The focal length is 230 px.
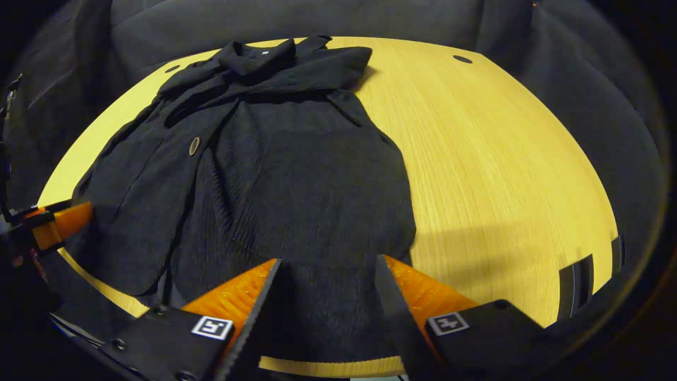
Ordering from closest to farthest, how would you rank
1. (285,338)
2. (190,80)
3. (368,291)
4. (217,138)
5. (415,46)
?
(285,338) → (368,291) → (217,138) → (190,80) → (415,46)

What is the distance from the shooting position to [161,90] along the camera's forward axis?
27.3 centimetres

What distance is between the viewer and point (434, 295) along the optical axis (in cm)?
9.4

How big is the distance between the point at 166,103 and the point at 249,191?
0.285 m

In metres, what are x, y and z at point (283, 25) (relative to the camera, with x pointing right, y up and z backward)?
(-0.166, 0.608, -0.557)

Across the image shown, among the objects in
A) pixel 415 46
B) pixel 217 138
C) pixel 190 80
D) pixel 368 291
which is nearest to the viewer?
pixel 368 291

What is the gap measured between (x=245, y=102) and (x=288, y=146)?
129 millimetres

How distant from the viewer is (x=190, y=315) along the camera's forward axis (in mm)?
64

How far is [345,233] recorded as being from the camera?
0.551 ft

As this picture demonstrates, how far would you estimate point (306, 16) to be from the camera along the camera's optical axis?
0.535 meters

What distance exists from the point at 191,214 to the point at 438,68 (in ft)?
1.661

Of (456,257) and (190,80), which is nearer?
(456,257)

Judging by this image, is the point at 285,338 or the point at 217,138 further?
the point at 217,138

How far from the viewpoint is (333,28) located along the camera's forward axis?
1.875ft

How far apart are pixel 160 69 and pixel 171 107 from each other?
0.488m

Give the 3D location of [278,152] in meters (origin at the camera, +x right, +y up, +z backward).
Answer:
(-0.058, 0.043, -0.219)

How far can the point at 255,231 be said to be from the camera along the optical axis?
16.7cm

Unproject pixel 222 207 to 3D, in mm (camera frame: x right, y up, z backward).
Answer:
(-95, -15, -173)

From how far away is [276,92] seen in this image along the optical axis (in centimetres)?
27.5

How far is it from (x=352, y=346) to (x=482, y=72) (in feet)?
2.043

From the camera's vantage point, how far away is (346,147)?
22.2 centimetres

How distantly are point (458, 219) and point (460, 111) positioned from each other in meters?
0.198
